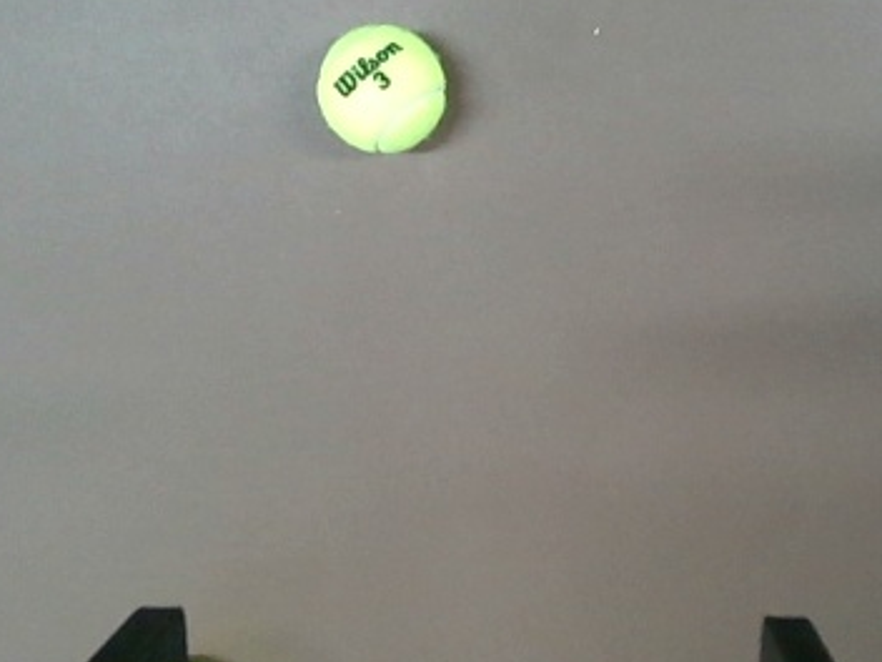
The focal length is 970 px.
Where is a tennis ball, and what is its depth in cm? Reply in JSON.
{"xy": [382, 81], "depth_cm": 49.8}
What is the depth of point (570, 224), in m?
0.575
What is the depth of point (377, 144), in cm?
52.1
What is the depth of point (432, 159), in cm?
56.9
